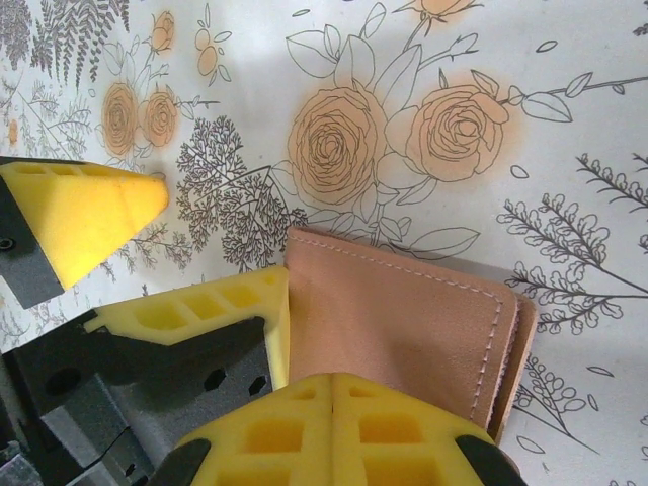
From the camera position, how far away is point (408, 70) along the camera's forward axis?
115 millimetres

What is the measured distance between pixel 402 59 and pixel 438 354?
0.277 ft

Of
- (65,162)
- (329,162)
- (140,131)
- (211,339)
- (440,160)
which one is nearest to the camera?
(211,339)

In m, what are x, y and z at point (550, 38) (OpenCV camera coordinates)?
(0.053, -0.048, 0.093)

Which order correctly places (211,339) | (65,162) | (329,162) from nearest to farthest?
(211,339) → (329,162) → (65,162)

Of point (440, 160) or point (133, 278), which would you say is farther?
point (133, 278)

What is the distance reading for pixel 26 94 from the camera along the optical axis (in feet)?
0.970

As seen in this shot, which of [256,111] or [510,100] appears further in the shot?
[256,111]

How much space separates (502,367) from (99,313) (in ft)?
0.314

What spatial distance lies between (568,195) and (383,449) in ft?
0.239

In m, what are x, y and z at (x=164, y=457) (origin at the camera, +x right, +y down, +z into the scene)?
(-0.037, 0.049, 0.089)

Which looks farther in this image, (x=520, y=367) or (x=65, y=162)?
(x=65, y=162)

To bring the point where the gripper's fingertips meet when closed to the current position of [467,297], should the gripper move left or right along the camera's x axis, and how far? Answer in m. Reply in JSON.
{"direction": "right", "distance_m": 0.033}

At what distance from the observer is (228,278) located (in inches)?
4.55

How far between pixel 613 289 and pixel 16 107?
0.399 metres

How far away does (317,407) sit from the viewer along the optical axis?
2.88 inches

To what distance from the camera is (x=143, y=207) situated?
0.184 m

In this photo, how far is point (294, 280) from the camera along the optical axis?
13.3cm

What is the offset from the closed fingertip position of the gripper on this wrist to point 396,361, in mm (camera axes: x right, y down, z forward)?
(19, -2, 19)

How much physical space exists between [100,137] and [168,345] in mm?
194

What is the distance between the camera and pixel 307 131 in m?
0.139

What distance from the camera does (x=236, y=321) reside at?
0.099 m

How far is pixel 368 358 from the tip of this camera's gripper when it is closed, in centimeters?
2.8

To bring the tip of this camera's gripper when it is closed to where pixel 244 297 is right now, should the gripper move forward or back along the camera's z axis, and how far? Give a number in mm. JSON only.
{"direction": "forward", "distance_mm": 22}

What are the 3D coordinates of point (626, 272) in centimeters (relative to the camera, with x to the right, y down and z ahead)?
(6.7, 0.7, 8.8)

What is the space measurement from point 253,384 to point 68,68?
25.4 centimetres

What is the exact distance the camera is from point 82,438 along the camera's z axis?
0.257 feet
